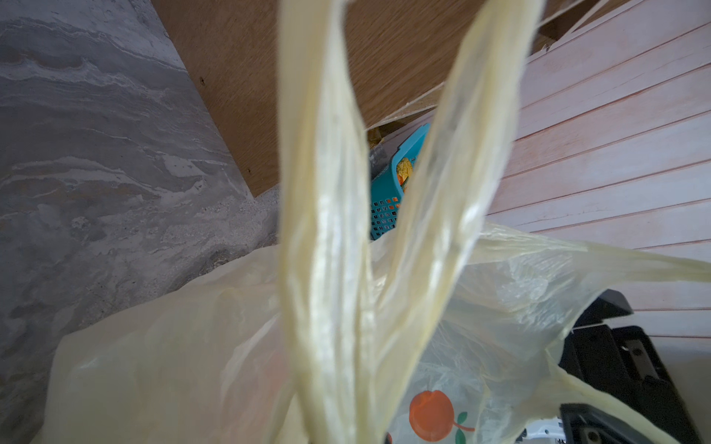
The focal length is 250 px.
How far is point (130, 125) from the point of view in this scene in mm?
223

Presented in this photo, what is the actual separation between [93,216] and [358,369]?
240 millimetres

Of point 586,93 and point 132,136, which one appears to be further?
point 586,93

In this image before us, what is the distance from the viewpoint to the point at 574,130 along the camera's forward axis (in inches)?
18.53

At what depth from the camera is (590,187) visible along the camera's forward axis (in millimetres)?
496

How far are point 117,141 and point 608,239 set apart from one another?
80.6 centimetres

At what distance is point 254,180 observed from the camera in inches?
11.32

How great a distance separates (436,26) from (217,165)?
0.784 feet

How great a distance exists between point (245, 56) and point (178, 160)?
0.373ft

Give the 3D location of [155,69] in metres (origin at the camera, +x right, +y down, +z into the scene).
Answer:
(-0.191, -0.150, 0.248)

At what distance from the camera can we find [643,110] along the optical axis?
41.9cm

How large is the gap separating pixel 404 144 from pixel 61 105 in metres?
0.381

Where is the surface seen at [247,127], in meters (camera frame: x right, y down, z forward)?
(-0.104, -0.098, 0.258)

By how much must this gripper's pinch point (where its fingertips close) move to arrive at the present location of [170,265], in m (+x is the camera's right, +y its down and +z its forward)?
(-0.160, -0.020, 0.131)

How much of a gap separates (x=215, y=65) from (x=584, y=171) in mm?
645

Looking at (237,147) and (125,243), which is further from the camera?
(237,147)

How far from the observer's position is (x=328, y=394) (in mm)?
67

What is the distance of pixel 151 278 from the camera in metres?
0.213

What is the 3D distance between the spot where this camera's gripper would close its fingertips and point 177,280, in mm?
203

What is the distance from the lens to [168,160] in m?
0.240

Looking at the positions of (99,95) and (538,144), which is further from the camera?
(538,144)

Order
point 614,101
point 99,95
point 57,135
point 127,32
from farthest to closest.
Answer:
point 614,101 > point 127,32 > point 99,95 > point 57,135

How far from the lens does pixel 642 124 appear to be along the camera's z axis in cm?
42.6

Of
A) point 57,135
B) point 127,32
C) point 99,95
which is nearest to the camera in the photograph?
point 57,135

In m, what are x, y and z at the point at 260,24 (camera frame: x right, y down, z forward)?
(-0.071, -0.155, 0.202)

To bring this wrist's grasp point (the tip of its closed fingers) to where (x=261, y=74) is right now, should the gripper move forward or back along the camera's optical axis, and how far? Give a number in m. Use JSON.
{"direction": "forward", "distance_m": 0.127}

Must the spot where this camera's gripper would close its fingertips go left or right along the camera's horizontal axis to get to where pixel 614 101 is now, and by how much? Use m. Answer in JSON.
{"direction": "right", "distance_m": 0.462}
